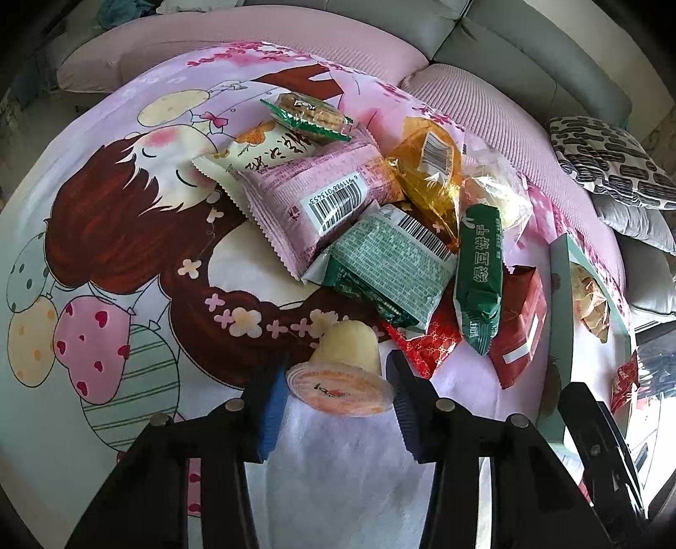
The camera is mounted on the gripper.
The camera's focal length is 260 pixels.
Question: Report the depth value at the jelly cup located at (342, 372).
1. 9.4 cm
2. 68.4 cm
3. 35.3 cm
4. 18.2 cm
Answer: 1

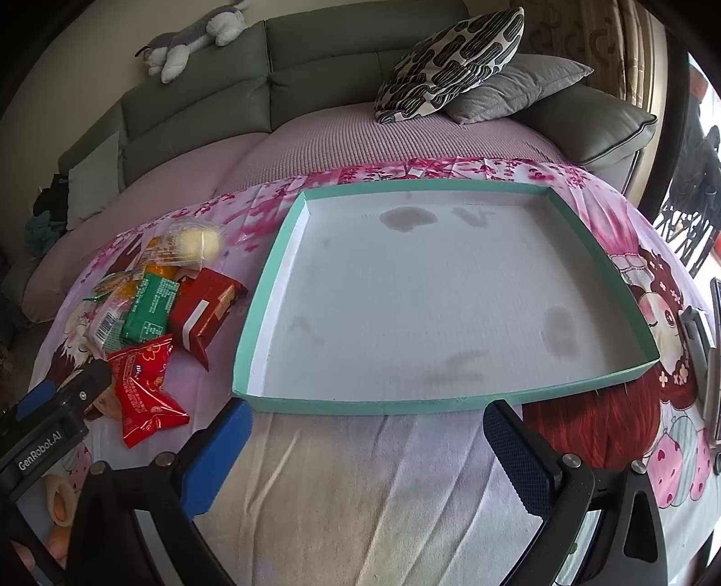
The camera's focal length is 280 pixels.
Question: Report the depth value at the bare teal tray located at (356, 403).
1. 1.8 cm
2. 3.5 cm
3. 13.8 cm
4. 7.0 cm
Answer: 3

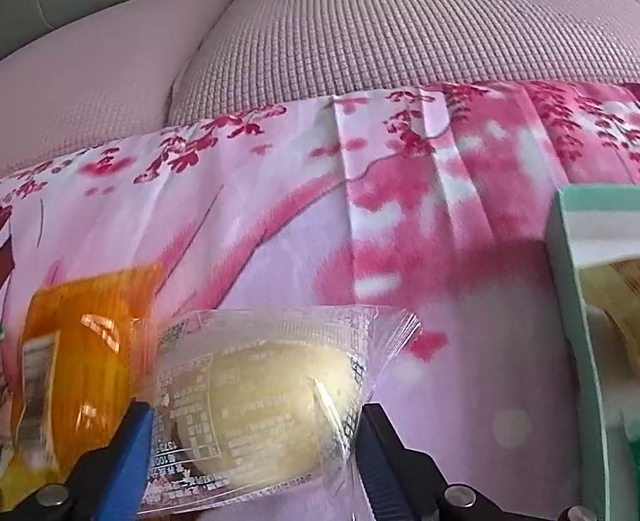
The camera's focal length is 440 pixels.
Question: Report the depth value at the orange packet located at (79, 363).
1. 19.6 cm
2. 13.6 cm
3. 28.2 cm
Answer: 2

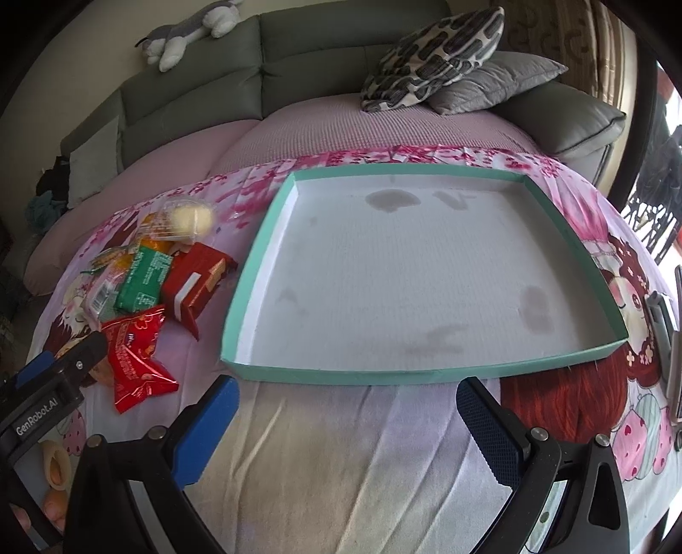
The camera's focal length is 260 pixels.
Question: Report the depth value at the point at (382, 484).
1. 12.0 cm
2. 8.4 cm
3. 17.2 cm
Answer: 1

